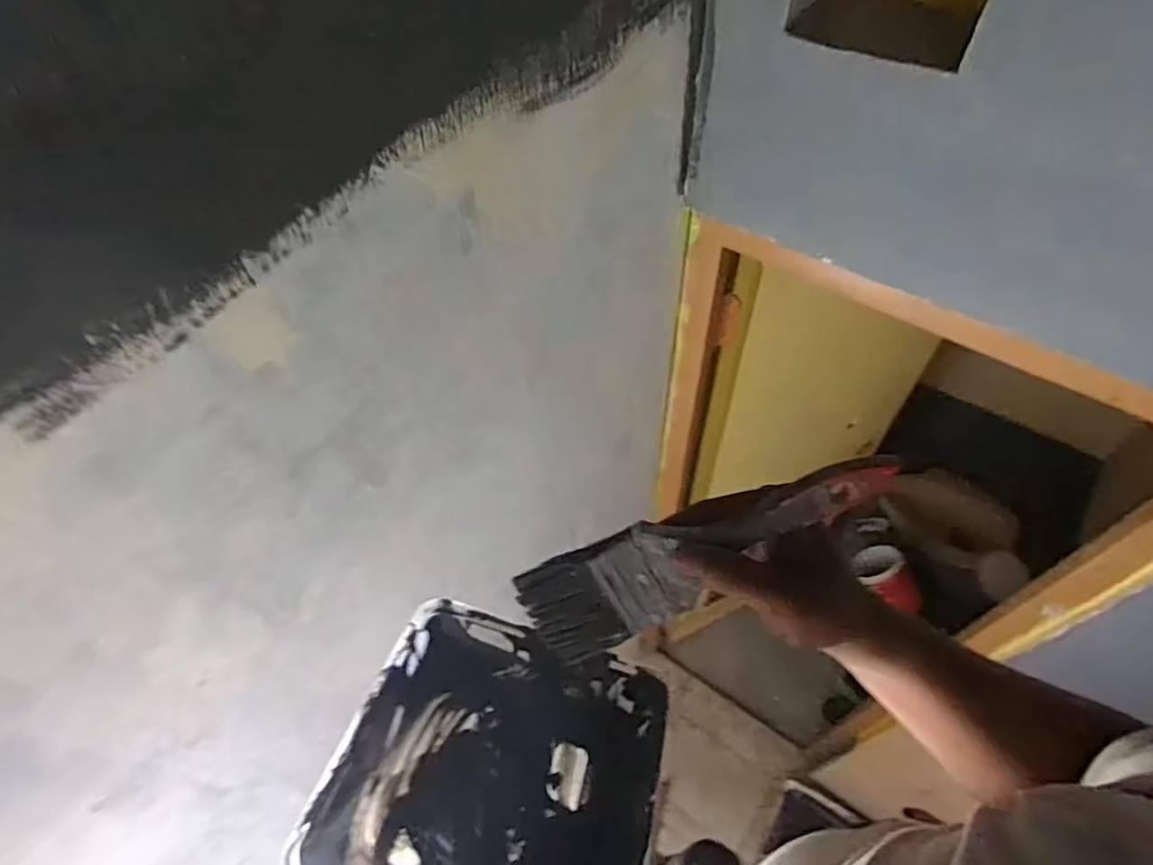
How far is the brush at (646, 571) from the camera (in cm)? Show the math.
Edge pixels: (543, 640), (897, 458)
True size across the view: about 21.6 cm
Size in pixels = sqrt((897 - 543)^2 + (640 - 458)^2) = 398 px
Focal length: about 630 px
Distance = focal length * true size / size in pixels = 630 * 21.6 / 398 = 34.2 cm
